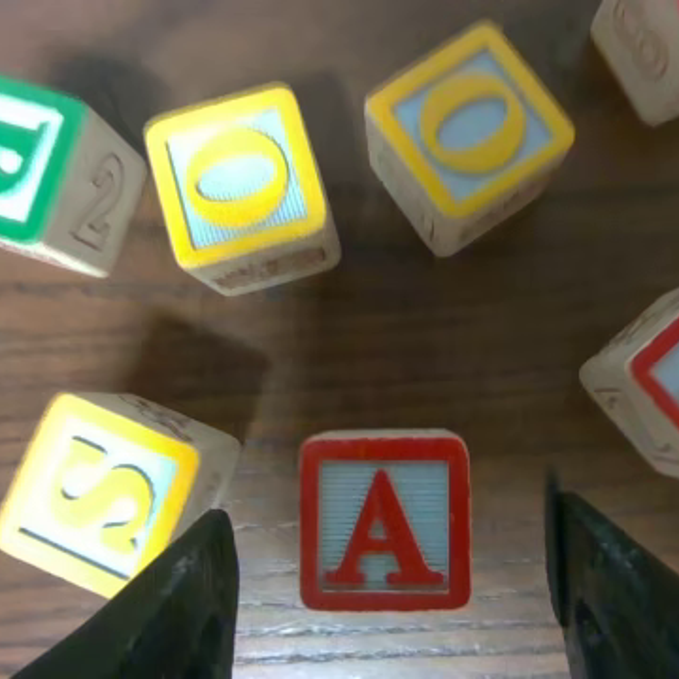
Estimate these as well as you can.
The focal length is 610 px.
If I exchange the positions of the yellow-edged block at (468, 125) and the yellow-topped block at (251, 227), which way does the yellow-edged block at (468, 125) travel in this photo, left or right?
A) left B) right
A
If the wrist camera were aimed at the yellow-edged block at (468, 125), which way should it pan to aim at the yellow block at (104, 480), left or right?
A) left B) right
A
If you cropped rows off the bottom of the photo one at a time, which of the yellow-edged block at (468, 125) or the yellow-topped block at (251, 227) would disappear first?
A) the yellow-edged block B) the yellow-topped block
B
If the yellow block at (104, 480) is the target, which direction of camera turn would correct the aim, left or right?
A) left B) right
A
